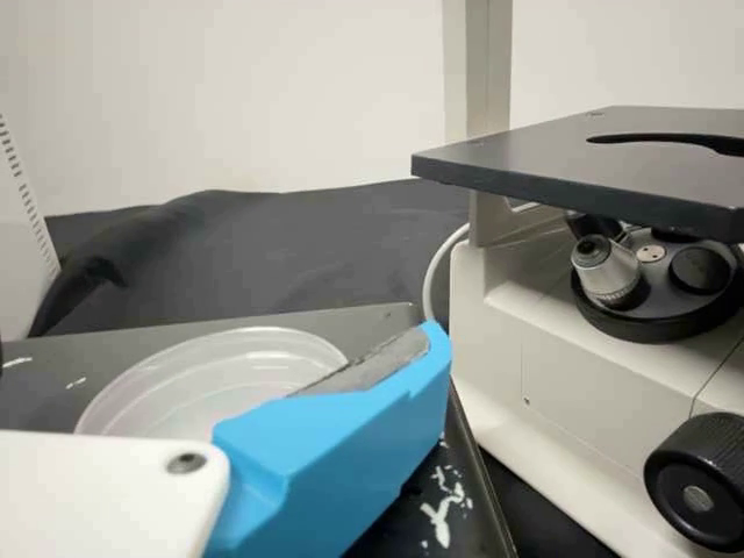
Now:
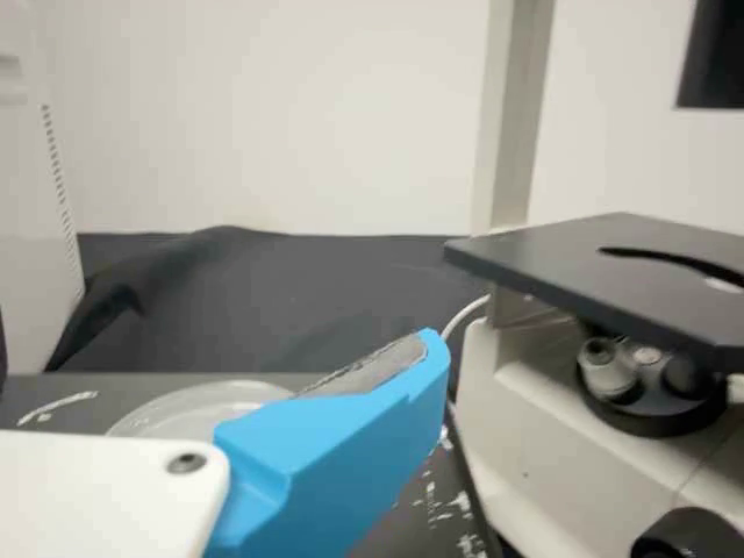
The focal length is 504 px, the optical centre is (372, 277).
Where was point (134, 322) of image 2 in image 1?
[113, 293]
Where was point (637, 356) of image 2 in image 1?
[639, 255]
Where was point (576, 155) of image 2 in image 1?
[567, 71]
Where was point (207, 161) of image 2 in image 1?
[179, 123]
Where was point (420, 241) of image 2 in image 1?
[411, 183]
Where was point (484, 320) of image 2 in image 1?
[467, 240]
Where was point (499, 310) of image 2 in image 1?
[481, 225]
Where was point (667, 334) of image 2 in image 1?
[671, 208]
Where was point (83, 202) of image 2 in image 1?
[58, 182]
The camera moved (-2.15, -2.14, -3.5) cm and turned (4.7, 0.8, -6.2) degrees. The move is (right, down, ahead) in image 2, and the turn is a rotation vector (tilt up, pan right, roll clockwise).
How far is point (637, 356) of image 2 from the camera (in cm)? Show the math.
Same point in image 1: (639, 255)
Lens distortion: small
Corrected for the turn = (639, 255) rotated by (-4.7, -0.8, 6.2) degrees = (629, 325)
Parallax in y = 325 - 356 = -31 px
Pixels from centre = 325 - 277 = 48 px
Depth = (focal length * move down - pixels from centre * move ahead) / parallax = (504 * (-2.14) - 48 * (-3.5)) / (-31) = (-1078.56 - (-168)) / (-31) = -910.56 / (-31) = 29.4 cm
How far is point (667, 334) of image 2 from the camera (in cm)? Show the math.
Same point in image 1: (671, 208)
Lens distortion: small
Corrected for the turn = (671, 208) rotated by (-4.7, -0.8, 6.2) degrees = (663, 282)
Parallax in y = 282 - 334 = -52 px
Pixels from centre = 282 - 277 = 5 px
Depth = (focal length * move down - pixels from centre * move ahead) / parallax = (504 * (-2.14) - 5 * (-3.5)) / (-52) = (-1078.56 - (-17.5)) / (-52) = -1061.06 / (-52) = 20.4 cm
